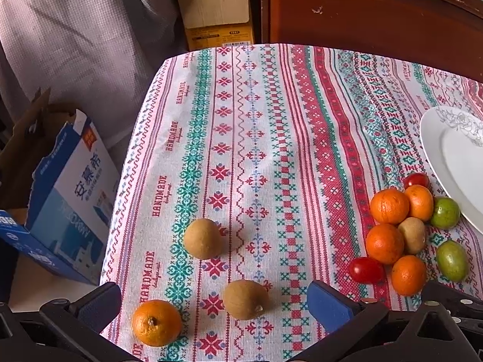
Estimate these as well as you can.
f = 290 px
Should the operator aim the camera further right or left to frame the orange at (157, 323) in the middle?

Left

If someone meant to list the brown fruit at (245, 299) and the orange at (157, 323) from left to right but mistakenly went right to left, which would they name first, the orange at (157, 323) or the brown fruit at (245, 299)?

The brown fruit

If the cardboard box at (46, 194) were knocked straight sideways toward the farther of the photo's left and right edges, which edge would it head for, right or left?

Right

